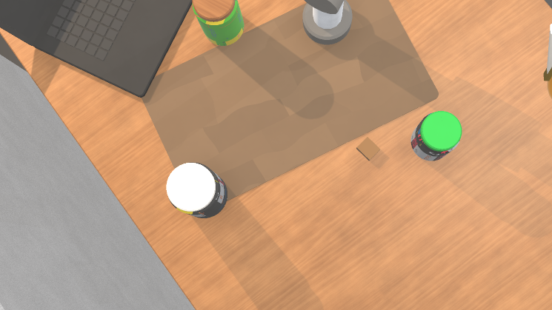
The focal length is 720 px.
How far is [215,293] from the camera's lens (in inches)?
45.45

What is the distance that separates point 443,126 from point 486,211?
180mm

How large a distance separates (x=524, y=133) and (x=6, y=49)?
1.565 meters

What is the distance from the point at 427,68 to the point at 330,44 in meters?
0.165

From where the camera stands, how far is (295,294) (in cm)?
114.7

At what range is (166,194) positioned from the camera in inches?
46.51

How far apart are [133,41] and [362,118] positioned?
0.405 metres

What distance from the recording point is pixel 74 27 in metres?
1.215

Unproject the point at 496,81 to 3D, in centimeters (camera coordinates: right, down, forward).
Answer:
(36.0, -12.1, 118.0)

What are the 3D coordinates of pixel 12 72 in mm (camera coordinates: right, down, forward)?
(-630, -197, 1712)

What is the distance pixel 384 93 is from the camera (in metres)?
1.184

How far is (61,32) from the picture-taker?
121.5 cm

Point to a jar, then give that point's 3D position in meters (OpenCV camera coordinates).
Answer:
[218,12], at (-0.087, -0.215, 1.079)

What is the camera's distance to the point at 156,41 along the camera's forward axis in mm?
1205

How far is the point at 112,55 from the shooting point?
120.5 cm

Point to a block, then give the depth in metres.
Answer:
(367,149), 1.162 metres
